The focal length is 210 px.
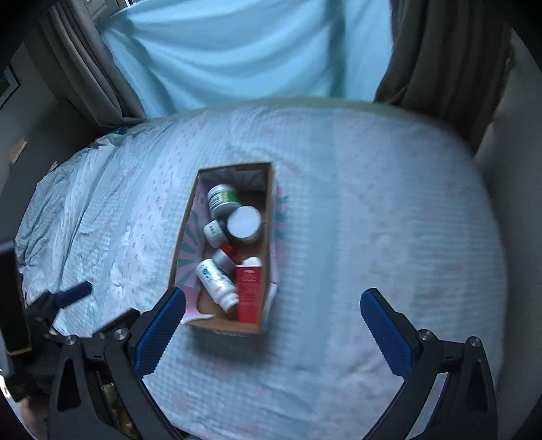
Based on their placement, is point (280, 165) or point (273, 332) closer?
point (273, 332)

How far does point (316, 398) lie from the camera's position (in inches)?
11.38

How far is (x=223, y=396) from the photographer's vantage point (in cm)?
31.2

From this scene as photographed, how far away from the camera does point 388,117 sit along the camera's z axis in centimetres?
51.8

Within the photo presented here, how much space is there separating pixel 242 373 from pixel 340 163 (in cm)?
52.1

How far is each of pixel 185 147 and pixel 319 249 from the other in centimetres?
53.8

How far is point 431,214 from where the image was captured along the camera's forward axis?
0.38m

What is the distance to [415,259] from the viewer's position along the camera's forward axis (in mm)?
359

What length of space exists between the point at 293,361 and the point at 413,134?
0.68 m

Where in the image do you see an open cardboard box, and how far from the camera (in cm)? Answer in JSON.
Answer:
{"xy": [181, 246], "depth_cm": 36.1}

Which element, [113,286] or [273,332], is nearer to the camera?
[273,332]

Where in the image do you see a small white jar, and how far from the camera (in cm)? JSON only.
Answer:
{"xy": [214, 233], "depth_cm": 40.8}

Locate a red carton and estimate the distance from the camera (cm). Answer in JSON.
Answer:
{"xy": [249, 290], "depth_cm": 34.7}

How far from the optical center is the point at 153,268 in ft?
1.50

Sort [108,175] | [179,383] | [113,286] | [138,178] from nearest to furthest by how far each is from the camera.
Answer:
[179,383]
[113,286]
[138,178]
[108,175]

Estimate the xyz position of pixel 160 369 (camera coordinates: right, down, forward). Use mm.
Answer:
(-252, 317, 348)

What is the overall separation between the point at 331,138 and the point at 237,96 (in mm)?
616

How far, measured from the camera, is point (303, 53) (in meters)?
0.62

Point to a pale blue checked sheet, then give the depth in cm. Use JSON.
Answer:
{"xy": [372, 220], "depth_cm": 41.1}

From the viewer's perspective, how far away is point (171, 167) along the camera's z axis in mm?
590

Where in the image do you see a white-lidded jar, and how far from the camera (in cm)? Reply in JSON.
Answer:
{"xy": [244, 223], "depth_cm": 41.4}

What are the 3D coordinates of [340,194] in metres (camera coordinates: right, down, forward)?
(0.155, -0.081, 0.448)

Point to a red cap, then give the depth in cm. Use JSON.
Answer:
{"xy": [227, 249], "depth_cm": 40.0}
